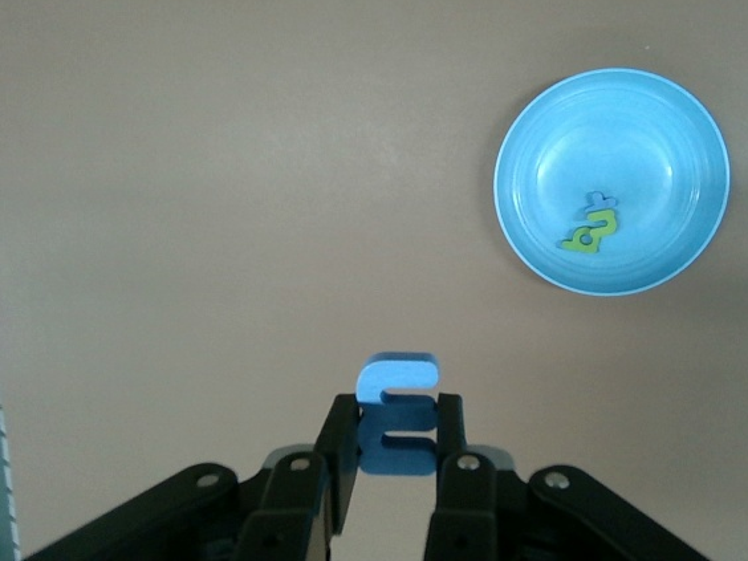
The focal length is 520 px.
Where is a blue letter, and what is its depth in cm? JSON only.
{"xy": [398, 415], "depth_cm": 14.5}
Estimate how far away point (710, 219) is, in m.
0.445
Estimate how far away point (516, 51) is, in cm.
47.2
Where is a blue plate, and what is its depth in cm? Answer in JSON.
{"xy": [650, 137], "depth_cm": 46.0}
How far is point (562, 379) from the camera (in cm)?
51.2
